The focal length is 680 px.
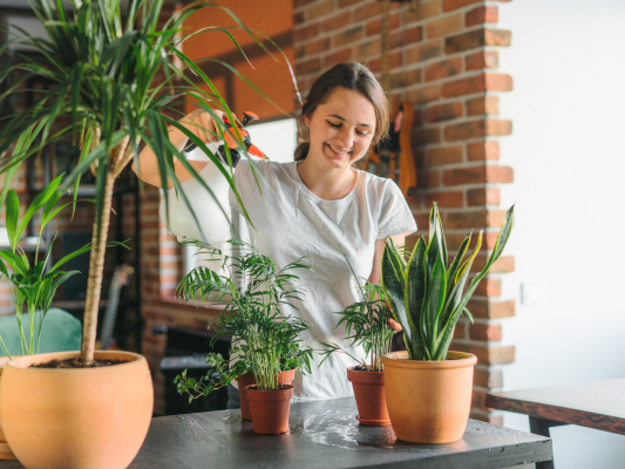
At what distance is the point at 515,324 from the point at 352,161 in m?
1.03

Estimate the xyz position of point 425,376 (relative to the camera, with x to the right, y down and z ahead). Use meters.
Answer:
(0.18, 0.22, 1.07)

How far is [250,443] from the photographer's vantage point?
1.09 meters

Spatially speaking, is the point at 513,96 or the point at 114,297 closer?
the point at 513,96

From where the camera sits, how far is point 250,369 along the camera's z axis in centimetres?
116

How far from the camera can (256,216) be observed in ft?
5.30

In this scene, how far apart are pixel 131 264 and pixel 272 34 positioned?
2123 millimetres

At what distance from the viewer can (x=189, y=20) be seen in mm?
4510

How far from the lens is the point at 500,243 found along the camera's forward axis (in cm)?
113

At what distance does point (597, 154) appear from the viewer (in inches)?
97.8

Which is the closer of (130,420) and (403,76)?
(130,420)

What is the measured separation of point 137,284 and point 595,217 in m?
3.25

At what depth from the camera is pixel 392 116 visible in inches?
99.6

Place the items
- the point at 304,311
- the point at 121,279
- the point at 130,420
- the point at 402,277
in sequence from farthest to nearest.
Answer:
the point at 121,279 > the point at 304,311 > the point at 402,277 > the point at 130,420

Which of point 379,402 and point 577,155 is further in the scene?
point 577,155

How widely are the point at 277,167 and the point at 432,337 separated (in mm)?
738

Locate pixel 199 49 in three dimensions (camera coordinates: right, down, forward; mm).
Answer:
(-730, -1199, 4438)

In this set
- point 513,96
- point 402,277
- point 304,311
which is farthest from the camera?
point 513,96

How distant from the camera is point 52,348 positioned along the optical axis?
2589 millimetres

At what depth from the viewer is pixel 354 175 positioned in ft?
5.59

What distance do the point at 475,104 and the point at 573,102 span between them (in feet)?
1.39

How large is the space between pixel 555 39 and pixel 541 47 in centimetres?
8

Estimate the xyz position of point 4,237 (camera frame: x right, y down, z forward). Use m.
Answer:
(-1.85, 0.02, 4.11)
